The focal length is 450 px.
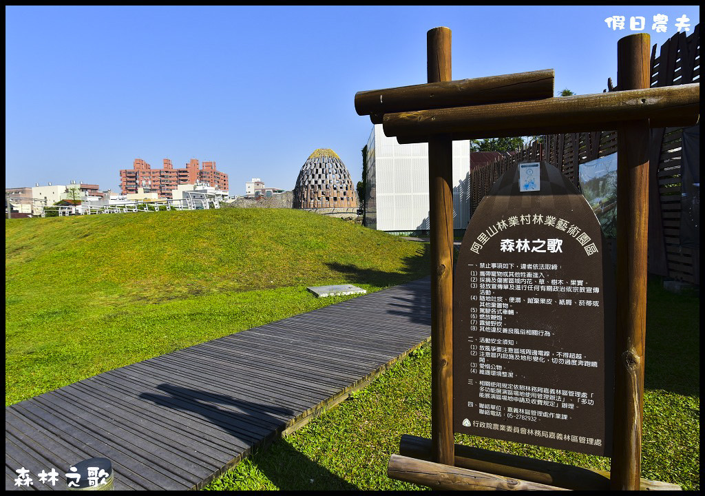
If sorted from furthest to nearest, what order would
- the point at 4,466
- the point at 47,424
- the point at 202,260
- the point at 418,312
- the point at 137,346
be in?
1. the point at 202,260
2. the point at 418,312
3. the point at 137,346
4. the point at 47,424
5. the point at 4,466

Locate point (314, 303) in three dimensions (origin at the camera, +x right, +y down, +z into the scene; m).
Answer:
(-0.94, 1.36, 10.99)

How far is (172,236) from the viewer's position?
18844 millimetres

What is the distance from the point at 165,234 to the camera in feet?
62.7

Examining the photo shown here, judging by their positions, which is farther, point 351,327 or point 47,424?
point 351,327

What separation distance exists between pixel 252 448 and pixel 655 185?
1016 cm

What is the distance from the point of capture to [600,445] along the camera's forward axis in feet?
9.14

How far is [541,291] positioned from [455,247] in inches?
727

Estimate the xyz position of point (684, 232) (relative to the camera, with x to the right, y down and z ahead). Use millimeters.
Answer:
(6620, -309, 8922)

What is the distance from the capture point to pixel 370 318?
8836 millimetres

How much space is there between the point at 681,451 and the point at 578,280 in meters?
2.68

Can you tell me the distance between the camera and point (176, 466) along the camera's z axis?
3.70 m

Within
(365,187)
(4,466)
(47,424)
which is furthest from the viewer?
(365,187)

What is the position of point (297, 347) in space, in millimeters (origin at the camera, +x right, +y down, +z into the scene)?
(-849, 1544, 6934)

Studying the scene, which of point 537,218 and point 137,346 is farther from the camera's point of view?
point 137,346

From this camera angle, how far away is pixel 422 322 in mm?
8531

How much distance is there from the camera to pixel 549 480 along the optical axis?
2.93 meters

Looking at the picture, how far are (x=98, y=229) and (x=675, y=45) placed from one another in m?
21.8

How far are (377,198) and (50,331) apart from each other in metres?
22.1

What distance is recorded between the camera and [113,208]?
35531 mm

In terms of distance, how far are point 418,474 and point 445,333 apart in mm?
1007

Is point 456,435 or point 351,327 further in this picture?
point 351,327

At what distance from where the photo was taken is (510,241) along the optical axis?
2.89 meters
